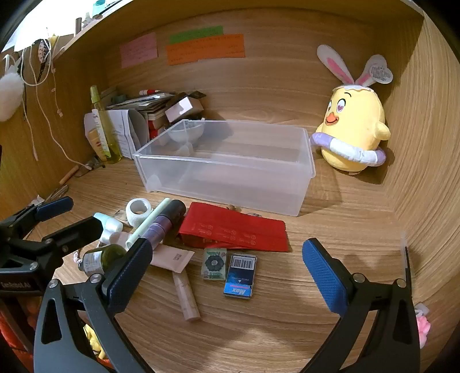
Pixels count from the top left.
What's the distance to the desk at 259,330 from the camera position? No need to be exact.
0.12 m
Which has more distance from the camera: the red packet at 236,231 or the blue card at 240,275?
the red packet
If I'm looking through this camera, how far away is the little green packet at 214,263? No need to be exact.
0.17 m
